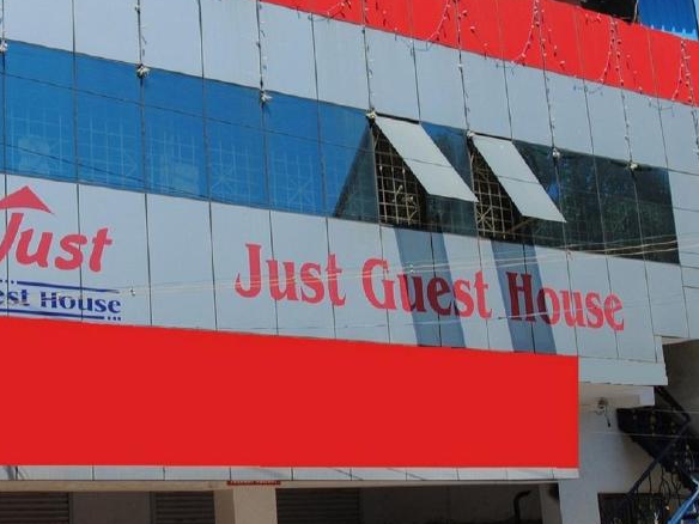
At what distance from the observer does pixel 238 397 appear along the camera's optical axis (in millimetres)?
16955

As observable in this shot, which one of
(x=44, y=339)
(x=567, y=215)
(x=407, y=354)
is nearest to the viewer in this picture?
(x=44, y=339)

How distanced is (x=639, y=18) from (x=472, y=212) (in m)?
7.40

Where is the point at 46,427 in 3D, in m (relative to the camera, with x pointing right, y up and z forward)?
(-3.35, -1.83, 15.08)

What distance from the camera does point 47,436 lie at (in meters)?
15.1

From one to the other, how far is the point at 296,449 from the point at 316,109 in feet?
16.1

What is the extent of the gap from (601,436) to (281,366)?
9040mm

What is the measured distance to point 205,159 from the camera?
58.7 feet

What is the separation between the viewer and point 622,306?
22.7 metres

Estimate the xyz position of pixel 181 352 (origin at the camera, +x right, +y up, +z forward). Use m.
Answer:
(-2.01, -1.08, 16.39)

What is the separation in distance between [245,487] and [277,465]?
1.99 meters

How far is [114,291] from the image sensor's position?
16467mm

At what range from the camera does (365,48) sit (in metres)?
20.2

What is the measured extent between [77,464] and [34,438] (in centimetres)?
61

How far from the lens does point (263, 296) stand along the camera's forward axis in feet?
58.9

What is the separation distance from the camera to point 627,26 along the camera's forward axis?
80.9ft

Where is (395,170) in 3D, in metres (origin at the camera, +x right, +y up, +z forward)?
(0.67, 1.34, 20.16)

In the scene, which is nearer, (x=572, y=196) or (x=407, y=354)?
(x=407, y=354)

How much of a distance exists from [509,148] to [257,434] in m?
7.00

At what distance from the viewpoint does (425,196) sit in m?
20.4

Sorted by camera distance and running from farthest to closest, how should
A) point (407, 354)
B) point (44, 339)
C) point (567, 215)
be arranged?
point (567, 215), point (407, 354), point (44, 339)

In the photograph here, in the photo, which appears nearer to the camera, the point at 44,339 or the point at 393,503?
the point at 44,339

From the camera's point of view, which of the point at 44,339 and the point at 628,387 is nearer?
the point at 44,339
